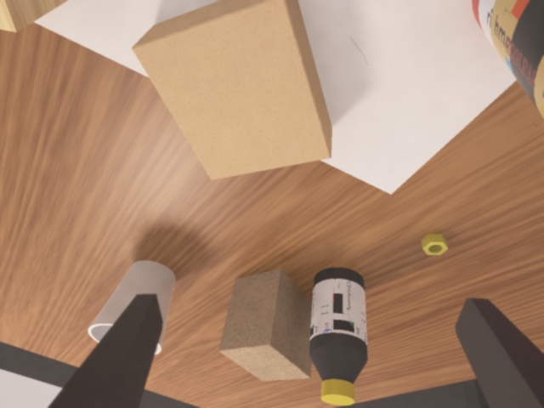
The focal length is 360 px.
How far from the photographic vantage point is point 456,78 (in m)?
0.23

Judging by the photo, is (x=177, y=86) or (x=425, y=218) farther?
(x=425, y=218)

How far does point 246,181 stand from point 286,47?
0.480 ft

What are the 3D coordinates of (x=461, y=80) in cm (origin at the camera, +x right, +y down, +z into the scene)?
(12.2, -7.9, 22.9)

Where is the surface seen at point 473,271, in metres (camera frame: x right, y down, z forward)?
(0.207, 0.069, 0.369)

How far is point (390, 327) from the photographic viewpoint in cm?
47.7

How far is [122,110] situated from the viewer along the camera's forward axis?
0.28 meters

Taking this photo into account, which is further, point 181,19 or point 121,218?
point 121,218

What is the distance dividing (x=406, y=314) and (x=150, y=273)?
31.7 centimetres

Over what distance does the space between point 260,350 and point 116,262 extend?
0.22 m

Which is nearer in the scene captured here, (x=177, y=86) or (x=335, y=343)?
(x=177, y=86)

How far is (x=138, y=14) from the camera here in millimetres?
227

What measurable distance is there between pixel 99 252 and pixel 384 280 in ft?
1.12

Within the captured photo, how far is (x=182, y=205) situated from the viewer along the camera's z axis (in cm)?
35.6

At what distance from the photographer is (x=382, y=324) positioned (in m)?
0.47

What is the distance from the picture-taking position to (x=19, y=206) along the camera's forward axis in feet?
1.29

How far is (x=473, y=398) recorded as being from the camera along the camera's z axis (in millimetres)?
1129
